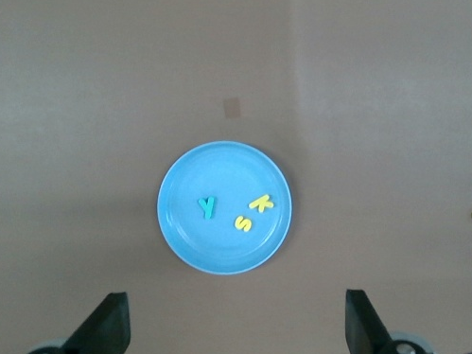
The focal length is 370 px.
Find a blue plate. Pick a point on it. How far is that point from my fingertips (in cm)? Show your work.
Where the fingertips would meet: pixel (239, 298), depth ≈ 16.4 cm
Blue plate: pixel (207, 231), depth ≈ 55.7 cm
Forward = object depth - fingertip depth = 55.7 - 16.4 = 39.3 cm
Right of the fingertips ≈ -7.2 cm
Down from the fingertips ≈ 4.7 cm
Total distance = √(forward² + right² + down²) = √(39.3² + (-7.2)² + 4.7²) = 40.2 cm
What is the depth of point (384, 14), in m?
0.55
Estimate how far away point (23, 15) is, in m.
0.55
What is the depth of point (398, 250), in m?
0.57
